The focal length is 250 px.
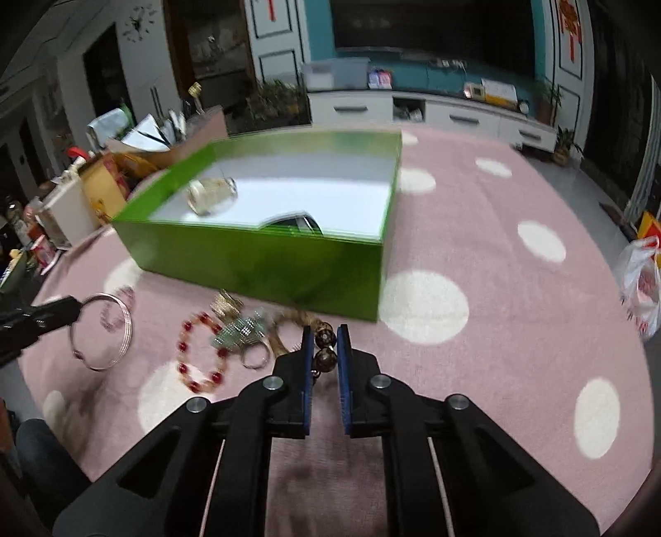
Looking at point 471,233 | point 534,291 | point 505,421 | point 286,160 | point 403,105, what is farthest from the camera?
point 403,105

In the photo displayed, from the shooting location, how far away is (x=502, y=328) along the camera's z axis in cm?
15.4

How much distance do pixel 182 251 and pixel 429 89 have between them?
83.02 inches

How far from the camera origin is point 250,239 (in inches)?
5.73

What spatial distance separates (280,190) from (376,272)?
0.753ft

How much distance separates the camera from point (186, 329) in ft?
0.590

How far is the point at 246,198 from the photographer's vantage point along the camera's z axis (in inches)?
12.50

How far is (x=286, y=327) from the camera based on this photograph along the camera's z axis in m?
0.178

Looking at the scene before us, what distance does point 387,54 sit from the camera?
1.402 m

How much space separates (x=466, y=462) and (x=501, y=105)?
2.245m

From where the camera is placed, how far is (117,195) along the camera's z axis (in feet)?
1.123

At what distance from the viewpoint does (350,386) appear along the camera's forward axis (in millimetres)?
76

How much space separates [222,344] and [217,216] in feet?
0.611

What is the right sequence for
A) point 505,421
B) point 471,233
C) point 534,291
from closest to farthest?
point 505,421, point 534,291, point 471,233

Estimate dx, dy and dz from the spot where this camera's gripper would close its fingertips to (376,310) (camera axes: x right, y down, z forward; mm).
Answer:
(31, -10, 32)

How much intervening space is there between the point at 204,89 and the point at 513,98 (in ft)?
10.673

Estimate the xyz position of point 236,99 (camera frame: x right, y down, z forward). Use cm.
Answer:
(-132.7, -247.3, 295.0)

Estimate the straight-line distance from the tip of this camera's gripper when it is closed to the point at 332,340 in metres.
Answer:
0.006

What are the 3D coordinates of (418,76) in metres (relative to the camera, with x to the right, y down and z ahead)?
(0.721, -1.512, 1.487)

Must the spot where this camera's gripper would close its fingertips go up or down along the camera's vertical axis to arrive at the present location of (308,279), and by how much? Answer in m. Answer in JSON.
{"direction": "up", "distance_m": 0.030}

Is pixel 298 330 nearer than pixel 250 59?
Yes

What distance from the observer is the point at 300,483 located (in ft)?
0.336

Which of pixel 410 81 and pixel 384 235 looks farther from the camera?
pixel 410 81

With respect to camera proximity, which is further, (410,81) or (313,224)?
(410,81)

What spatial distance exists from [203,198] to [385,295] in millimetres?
242

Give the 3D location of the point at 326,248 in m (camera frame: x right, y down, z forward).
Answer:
(0.000, -0.011, 0.133)

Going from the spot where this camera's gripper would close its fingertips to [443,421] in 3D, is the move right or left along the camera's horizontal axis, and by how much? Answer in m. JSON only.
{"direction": "right", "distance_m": 0.033}
